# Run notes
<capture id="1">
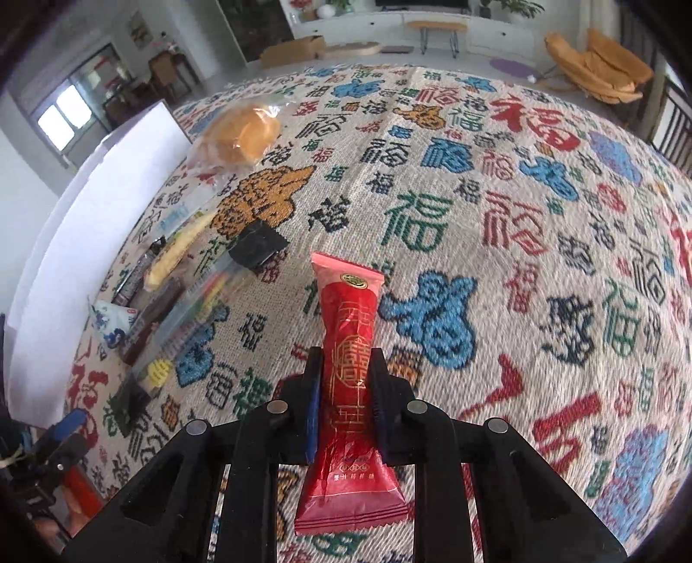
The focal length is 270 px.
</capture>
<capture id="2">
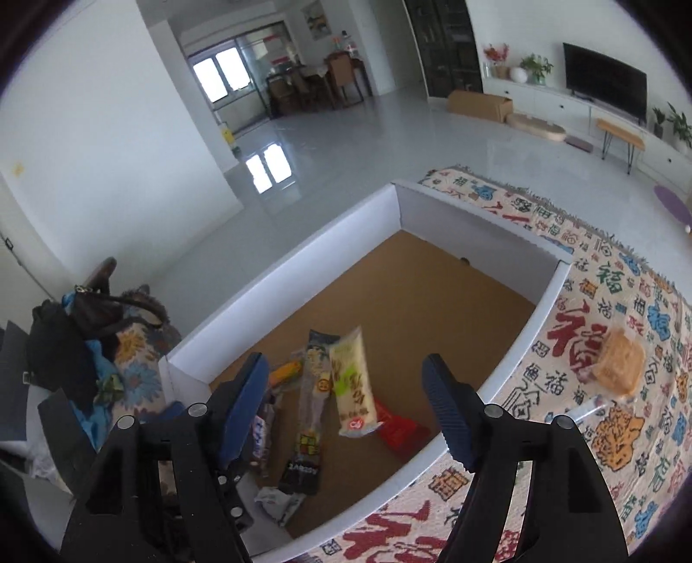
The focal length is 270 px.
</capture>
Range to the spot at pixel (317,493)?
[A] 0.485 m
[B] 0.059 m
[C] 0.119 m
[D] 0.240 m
[D] 0.240 m

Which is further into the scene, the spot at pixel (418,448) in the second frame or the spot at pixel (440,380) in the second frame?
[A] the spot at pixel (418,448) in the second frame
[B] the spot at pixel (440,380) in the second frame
[A] the spot at pixel (418,448) in the second frame

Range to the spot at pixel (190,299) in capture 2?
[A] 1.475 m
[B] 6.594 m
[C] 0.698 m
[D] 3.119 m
[A] 1.475 m

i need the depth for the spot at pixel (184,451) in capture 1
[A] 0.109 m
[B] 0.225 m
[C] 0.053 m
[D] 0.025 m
[C] 0.053 m

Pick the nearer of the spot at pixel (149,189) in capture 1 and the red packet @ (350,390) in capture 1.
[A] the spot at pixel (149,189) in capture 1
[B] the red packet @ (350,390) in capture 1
[B] the red packet @ (350,390) in capture 1

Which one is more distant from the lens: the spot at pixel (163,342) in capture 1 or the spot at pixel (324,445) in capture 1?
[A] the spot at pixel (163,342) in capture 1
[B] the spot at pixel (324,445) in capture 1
[A] the spot at pixel (163,342) in capture 1

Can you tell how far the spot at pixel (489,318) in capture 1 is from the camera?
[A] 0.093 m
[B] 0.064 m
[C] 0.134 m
[C] 0.134 m

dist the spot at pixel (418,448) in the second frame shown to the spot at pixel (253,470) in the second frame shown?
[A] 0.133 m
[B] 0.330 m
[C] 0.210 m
[C] 0.210 m

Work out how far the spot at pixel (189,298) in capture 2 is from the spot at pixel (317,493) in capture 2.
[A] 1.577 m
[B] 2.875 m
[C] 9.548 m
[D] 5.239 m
[A] 1.577 m

